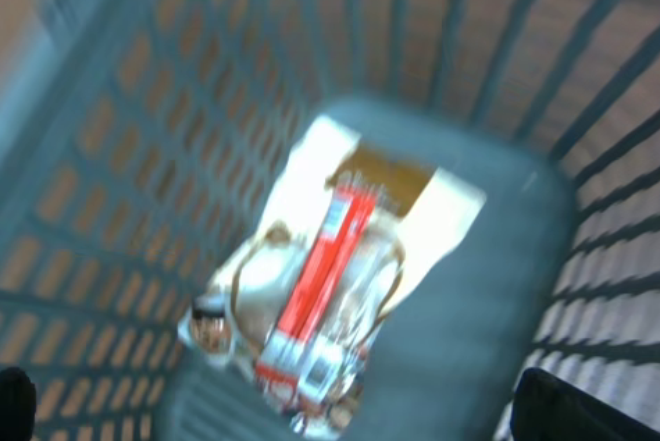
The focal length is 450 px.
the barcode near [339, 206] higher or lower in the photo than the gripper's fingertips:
higher
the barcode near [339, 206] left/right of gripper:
right
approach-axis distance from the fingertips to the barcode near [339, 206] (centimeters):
26
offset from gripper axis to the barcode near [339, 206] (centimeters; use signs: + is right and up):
(6, -7)
